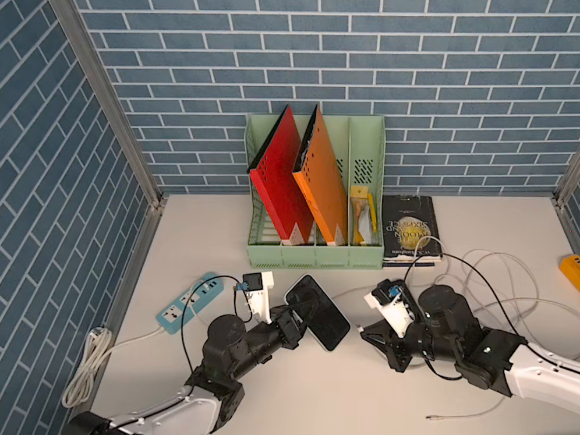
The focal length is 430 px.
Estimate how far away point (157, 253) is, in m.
1.114
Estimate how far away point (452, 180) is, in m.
1.238
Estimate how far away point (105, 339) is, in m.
0.953
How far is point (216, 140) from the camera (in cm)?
112.3
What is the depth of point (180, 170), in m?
1.211
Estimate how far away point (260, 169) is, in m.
0.871
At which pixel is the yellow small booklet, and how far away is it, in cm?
(364, 210), 114.8 cm
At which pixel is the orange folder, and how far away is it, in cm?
(315, 172), 89.2 cm
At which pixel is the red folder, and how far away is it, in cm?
(271, 170), 88.5 cm
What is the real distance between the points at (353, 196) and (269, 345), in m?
0.578
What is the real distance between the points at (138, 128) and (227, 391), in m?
0.762
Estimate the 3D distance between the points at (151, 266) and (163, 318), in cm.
18.7
